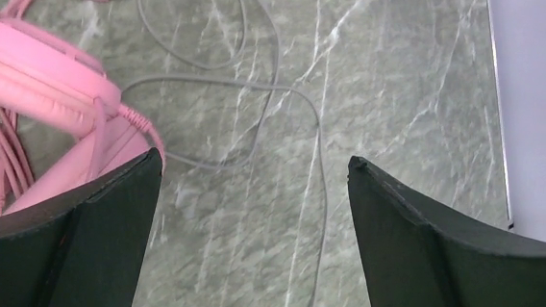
Going straight to the pink headphones @ (22, 71) from the earcup @ (124, 143), does the wrist move toward the image's left or right side?
left
Suppose the image is rotated 180 degrees. Which of the pink headphones @ (22, 71) or the earcup @ (124, 143) would end up nearer the bottom edge?
the pink headphones
If you scanned the image starting at its right edge, which would you reach last, the pink headphones @ (22, 71) or the earcup @ (124, 143)?
the pink headphones
Reading the photo as a north-up map, which of the pink headphones @ (22, 71) or the earcup @ (124, 143) would you reach first when walking in from its southern edge?
the earcup
